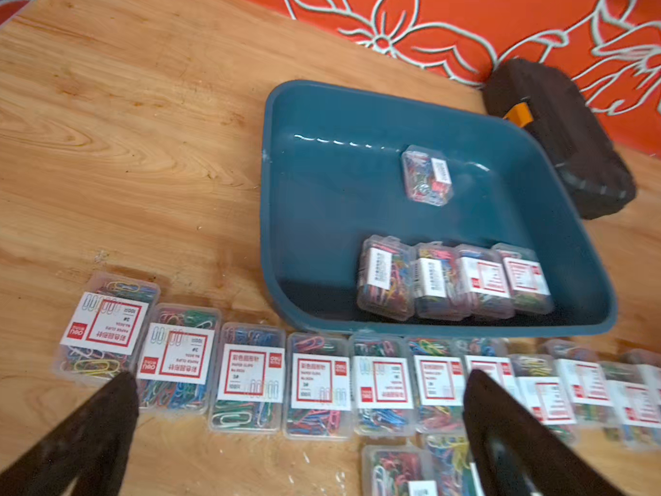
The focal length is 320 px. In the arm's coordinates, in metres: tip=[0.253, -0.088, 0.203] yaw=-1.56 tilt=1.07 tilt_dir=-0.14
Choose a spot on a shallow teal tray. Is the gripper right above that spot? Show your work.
Shallow teal tray: pixel (338, 135)
Spot straight below the gripper: (239, 414)
Gap right in the picture ≈ 0.094 m
Gap up in the picture ≈ 0.280 m
Picture right, in the arm's axes = (cos(yaw), sin(yaw)) = (cos(-1.56), sin(-1.56)) = (0.011, -1.000)
Picture up, in the arm's axes = (-sin(yaw), cos(yaw)) = (1.000, 0.011)
Move = gap right × picture right + gap up × picture up = 0.094 × (0.011, -1.000) + 0.280 × (1.000, 0.011) = (0.281, -0.091) m
New position = tip + move = (0.253, -0.088) + (0.281, -0.091) = (0.534, -0.179) m
Length of the move = √(0.281² + (-0.091)²) = 0.295 m
Lined up (within 0.02 m)? 0.295 ≥ 0.02, so no
